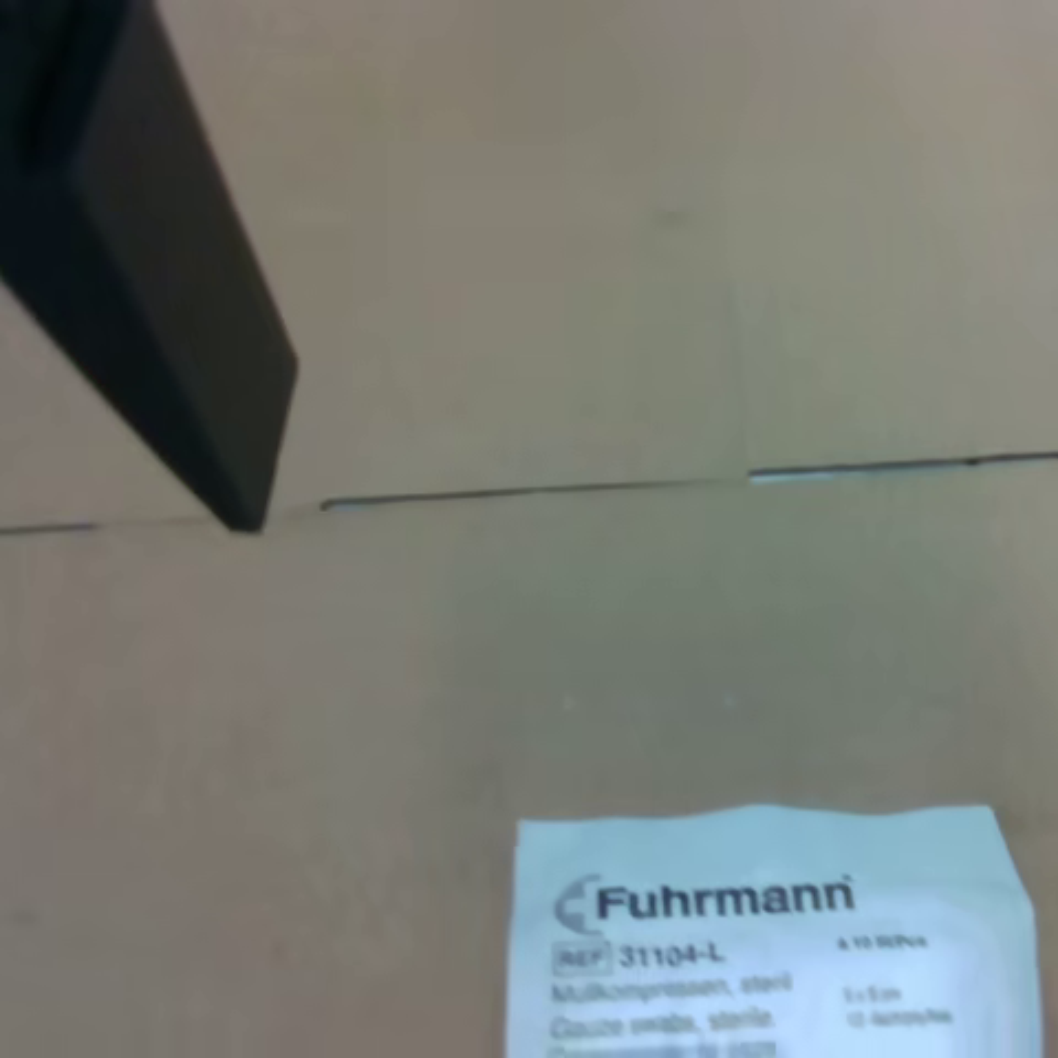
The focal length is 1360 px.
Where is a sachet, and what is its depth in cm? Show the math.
Location: (776, 937)
Edges: (510, 932), (1037, 932)
Size in the image = 1037 − 510 = 527 px
Physical size ≈ 8.5 cm
Distance = focal length × physical size / size in the image = 1360 × 8.5 / 527 = 21.9 cm
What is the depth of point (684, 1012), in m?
0.211
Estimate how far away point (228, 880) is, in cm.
22.3
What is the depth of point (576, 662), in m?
0.246
